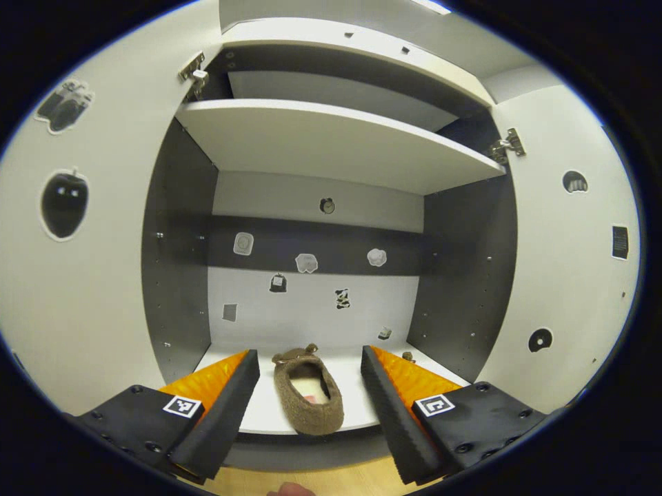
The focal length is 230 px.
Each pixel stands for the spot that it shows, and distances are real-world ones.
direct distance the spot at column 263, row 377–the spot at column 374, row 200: 18.4 inches
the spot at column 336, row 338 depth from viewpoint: 18.6 inches
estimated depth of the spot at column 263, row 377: 12.6 inches
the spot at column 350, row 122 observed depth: 9.0 inches
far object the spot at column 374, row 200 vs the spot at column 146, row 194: the spot at column 374, row 200
